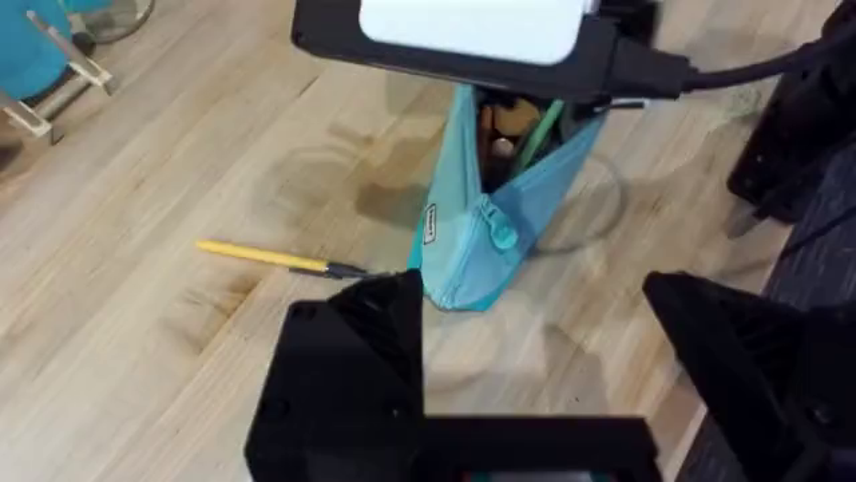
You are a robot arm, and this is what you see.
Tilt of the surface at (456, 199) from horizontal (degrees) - 66°
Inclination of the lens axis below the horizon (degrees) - 71°
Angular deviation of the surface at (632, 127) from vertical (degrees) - 90°
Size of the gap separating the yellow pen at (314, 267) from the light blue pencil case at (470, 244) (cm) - 4 cm
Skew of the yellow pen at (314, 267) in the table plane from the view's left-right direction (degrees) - 10°
